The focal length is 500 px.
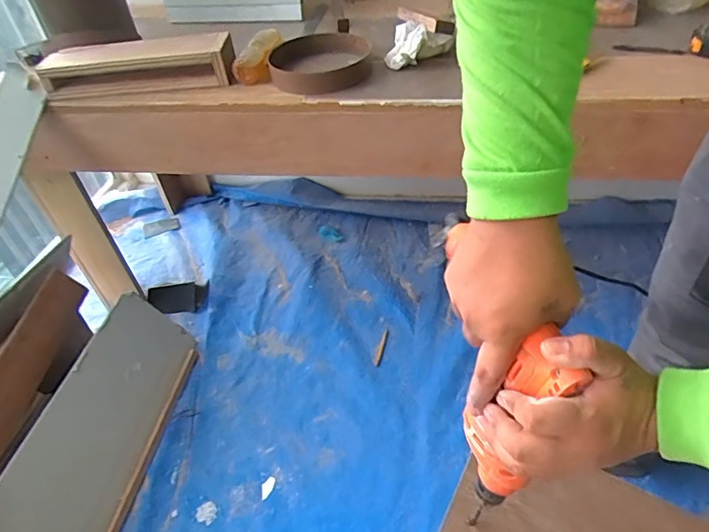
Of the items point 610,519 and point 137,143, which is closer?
point 610,519

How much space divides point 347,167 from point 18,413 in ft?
2.648

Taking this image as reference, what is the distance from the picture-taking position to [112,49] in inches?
37.79

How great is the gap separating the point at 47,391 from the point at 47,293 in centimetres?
20.5

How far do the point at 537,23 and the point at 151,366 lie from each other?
112.8 centimetres

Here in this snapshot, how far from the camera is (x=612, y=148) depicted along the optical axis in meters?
0.824

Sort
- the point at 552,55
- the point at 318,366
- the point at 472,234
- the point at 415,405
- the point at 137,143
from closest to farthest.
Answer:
the point at 552,55, the point at 472,234, the point at 137,143, the point at 415,405, the point at 318,366

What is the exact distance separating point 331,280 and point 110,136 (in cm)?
67.8

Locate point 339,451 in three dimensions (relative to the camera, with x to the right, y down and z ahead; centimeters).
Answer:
(-3.3, 39.0, 105.0)

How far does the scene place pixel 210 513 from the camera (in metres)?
0.979

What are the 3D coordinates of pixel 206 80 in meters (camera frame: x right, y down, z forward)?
(-0.276, -0.345, 0.929)

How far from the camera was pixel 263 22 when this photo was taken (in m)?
1.173

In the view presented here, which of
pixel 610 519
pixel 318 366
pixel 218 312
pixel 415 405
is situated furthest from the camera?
pixel 218 312

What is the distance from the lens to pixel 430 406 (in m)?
1.092

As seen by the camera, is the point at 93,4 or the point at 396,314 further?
the point at 396,314

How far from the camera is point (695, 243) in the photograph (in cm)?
56.6

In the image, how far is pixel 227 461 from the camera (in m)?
1.052

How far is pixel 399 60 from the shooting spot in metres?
0.901

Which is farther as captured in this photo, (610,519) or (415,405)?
(415,405)

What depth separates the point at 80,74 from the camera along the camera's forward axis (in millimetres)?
951

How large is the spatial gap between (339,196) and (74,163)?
2.753 feet

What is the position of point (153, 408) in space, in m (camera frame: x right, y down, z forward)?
(-0.468, 0.332, 1.158)

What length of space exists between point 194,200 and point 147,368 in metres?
0.781
